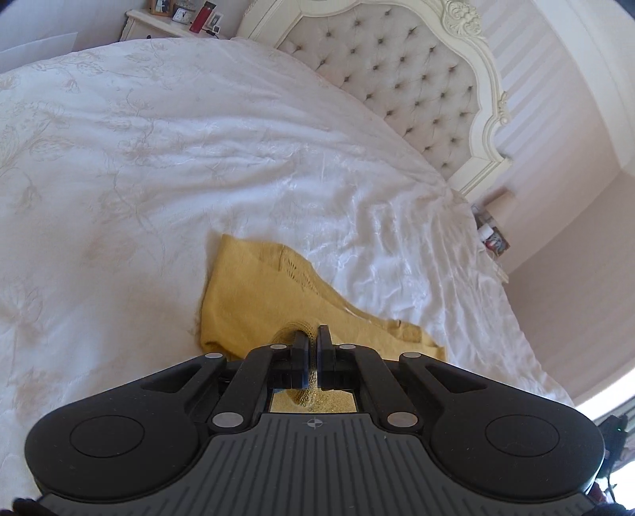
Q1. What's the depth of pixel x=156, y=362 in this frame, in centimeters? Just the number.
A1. 22.9

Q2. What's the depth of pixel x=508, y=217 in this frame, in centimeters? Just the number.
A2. 178.2

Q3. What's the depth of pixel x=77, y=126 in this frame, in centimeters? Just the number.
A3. 27.9

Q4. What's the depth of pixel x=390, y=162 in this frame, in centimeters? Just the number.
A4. 112.9

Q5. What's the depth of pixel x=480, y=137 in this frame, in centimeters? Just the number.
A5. 152.1

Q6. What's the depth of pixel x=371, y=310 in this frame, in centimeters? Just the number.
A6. 48.4

